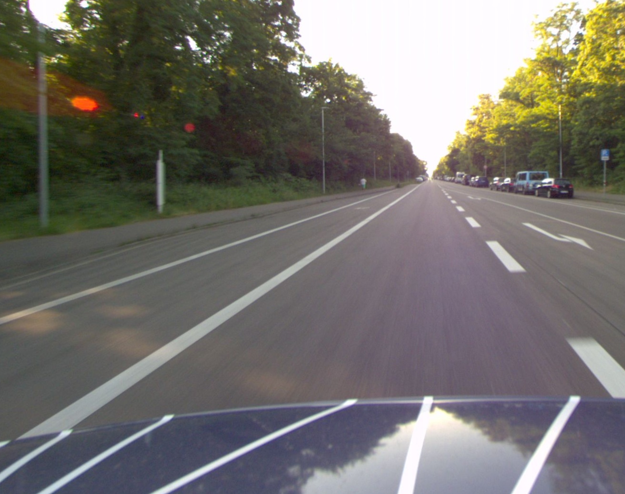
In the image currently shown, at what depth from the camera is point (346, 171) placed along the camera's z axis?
49.3m

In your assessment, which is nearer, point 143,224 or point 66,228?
point 66,228

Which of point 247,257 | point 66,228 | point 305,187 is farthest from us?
point 305,187

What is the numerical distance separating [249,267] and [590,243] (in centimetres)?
763

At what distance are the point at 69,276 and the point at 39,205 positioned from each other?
916cm

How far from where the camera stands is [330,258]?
963 centimetres

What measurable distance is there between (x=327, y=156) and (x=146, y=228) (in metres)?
26.2

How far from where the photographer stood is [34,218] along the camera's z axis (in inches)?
710

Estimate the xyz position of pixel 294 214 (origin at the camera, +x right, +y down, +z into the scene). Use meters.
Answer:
(-0.70, -1.69, 23.13)

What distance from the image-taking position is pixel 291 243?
40.4ft

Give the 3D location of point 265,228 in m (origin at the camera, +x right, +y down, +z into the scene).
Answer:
(-1.53, -0.77, 17.18)

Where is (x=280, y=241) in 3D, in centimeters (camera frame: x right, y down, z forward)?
(-74, -21, 1311)

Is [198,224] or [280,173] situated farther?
[280,173]

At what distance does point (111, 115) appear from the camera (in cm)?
2542

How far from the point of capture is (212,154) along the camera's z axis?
35.8 m

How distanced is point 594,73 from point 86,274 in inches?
1361

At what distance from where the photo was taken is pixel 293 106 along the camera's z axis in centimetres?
3691

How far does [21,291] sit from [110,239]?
21.0ft

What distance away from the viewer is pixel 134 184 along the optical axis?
2259 centimetres

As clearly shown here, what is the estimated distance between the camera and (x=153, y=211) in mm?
21797

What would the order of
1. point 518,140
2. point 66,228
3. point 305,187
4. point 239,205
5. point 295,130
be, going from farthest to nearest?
point 518,140 > point 295,130 > point 305,187 > point 239,205 > point 66,228

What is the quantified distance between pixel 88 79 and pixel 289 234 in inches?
654

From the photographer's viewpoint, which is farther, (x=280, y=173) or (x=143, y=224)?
(x=280, y=173)
